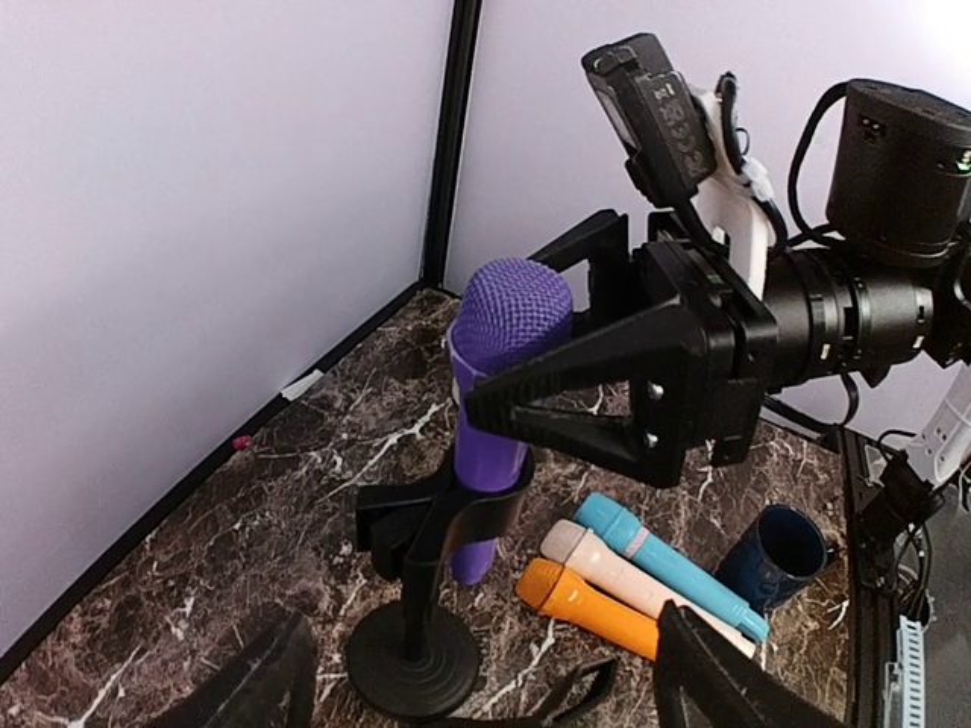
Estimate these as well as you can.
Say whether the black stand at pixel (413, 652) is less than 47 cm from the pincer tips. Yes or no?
yes
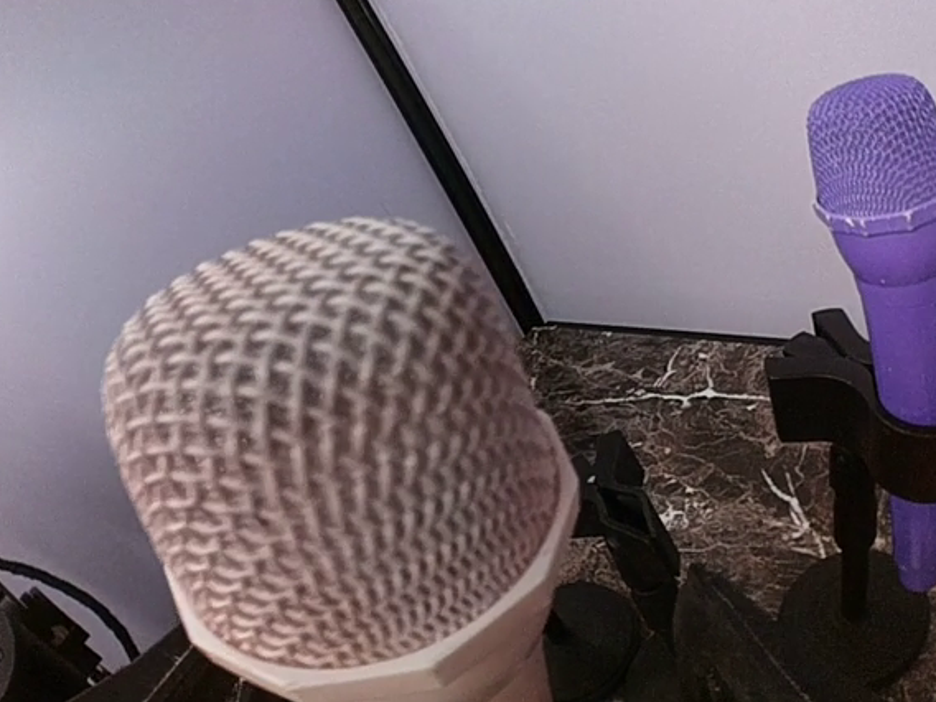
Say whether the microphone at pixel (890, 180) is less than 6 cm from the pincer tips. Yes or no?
no
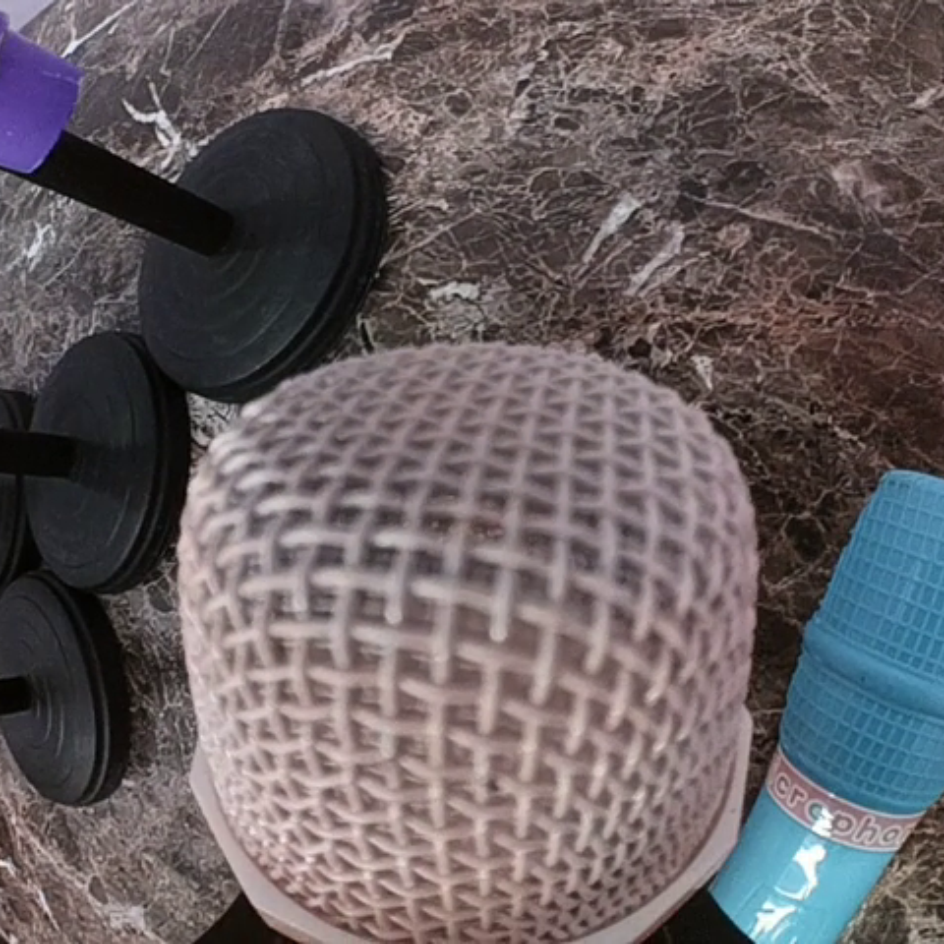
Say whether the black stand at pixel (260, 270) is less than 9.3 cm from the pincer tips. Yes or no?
no
